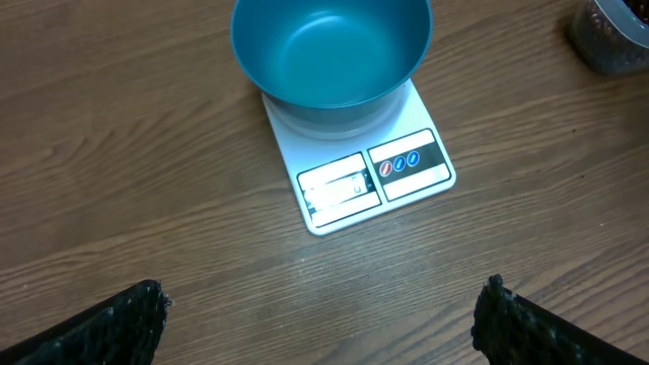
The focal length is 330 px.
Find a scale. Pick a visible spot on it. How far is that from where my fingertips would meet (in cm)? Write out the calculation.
Where the fingertips would meet: at (322, 299), depth ≈ 9.5 cm
Scale: at (368, 162), depth ≈ 31.8 cm
Forward = object depth - fingertip depth = 31.8 - 9.5 = 22.3 cm
Right of the fingertips ≈ 4.2 cm
Down from the fingertips ≈ -5.3 cm
Distance = √(forward² + right² + down²) = √(22.3² + 4.2² + (-5.3)²) = 23.3 cm
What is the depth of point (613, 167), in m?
0.327
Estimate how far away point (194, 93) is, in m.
0.375
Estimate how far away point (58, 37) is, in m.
0.410
